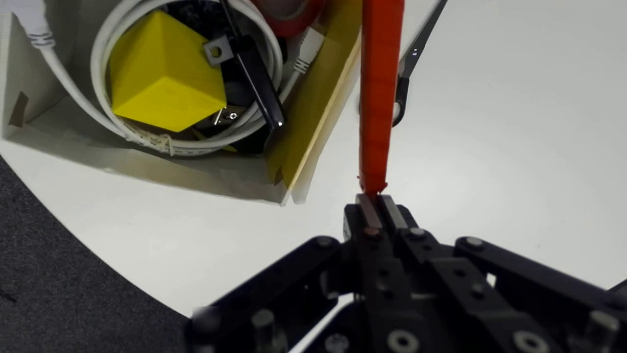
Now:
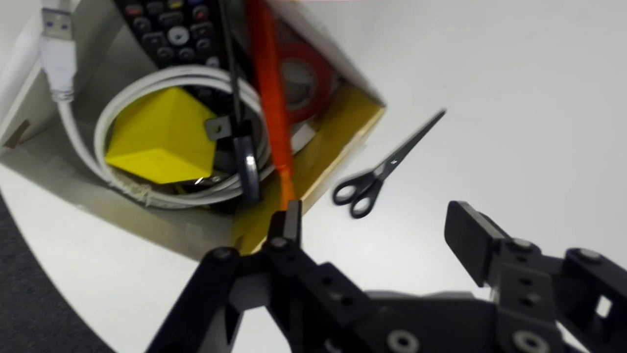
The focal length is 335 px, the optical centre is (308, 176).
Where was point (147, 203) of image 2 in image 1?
[171, 153]
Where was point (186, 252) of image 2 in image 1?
[229, 193]
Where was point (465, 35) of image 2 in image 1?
out of view
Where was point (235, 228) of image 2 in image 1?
[270, 165]
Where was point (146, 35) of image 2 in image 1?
out of view
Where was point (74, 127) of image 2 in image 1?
[67, 78]
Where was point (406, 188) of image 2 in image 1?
[434, 80]
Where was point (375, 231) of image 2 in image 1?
[412, 137]
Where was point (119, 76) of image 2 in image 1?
hidden
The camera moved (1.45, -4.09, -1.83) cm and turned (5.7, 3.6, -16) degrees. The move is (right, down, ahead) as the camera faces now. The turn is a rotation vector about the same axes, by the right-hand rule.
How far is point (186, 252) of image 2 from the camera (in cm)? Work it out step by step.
Same point in image 1: (229, 193)
Lens distortion: small
With the camera's turn undone = (229, 193) rotated by (-5.7, -3.6, 16) degrees = (200, 201)
Shift in y = 201 − 252 = -51 px
Pixels from centre = 201 − 176 = 25 px
Depth = (focal length × move down − pixels from centre × move ahead) / shift = (335 × (-4.09) − 25 × (-1.83)) / (-51) = (-1370.15 − (-45.75)) / (-51) = -1324.4 / (-51) = 26.0 cm
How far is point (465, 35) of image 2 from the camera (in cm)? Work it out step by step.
Same point in image 1: out of view, so can't triangulate
Estimated depth ≈ 31.3 cm
